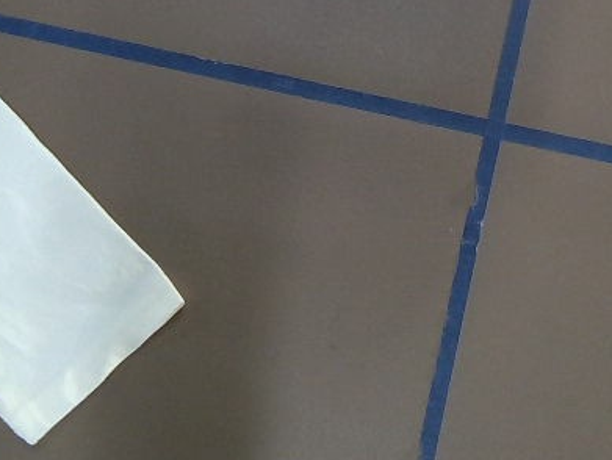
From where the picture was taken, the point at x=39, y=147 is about 0.41 m away.
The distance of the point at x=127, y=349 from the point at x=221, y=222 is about 0.09 m.
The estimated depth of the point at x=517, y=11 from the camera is 0.40 m.
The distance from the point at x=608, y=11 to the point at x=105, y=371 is 0.35 m.
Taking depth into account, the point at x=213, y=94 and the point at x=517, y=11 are 0.18 m apart.
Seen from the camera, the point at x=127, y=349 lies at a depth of 0.41 m.
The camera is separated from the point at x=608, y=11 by 0.40 m.
